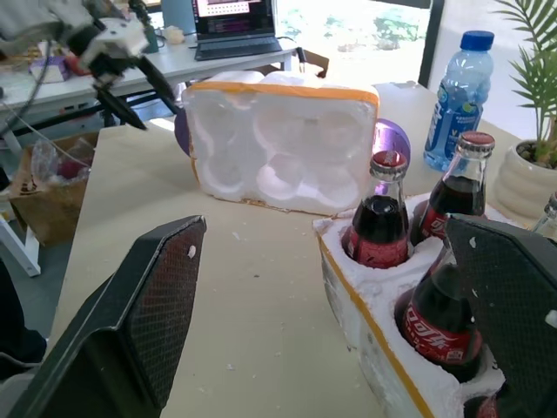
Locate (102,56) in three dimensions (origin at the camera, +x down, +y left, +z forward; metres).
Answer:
(-0.187, 0.211, 0.416)

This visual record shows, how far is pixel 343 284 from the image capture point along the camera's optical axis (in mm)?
281

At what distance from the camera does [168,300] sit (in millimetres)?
72

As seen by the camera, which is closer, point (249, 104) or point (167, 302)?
point (167, 302)

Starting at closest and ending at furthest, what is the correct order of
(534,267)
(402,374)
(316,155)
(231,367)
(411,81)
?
(534,267) < (402,374) < (231,367) < (316,155) < (411,81)

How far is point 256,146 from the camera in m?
0.464

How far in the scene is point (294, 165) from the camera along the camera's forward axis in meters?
0.469

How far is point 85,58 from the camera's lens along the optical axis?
41.0cm

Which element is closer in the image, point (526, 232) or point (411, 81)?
point (526, 232)

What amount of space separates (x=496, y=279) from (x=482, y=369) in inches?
8.58

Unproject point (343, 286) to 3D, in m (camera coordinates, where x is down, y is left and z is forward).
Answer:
(0.064, -0.057, 0.282)

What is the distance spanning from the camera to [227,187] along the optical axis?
1.700 feet

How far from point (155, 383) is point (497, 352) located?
7.4cm

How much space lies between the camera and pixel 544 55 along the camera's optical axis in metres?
0.412

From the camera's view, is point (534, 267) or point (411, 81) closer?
point (534, 267)

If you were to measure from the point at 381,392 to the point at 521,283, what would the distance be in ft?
0.776

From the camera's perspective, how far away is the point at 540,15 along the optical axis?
430 millimetres

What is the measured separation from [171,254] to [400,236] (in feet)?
0.794

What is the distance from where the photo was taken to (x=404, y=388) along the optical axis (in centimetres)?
21.7

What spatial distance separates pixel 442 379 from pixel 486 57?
1.533 ft

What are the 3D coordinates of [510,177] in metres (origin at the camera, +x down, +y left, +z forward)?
(-0.043, -0.325, 0.469)

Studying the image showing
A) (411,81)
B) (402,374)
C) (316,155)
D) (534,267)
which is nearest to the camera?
(534,267)

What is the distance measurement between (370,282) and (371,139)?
21.5cm
